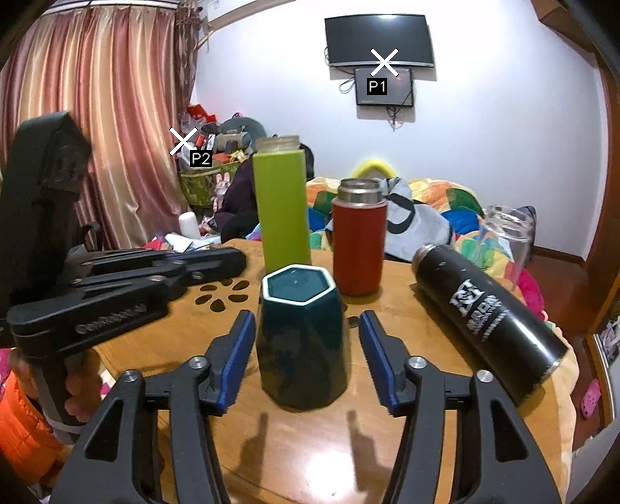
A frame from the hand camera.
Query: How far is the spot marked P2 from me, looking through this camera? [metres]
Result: about 1.813 metres
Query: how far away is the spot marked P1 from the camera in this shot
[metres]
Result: about 1.136 metres
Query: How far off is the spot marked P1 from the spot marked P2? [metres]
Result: about 1.788 metres
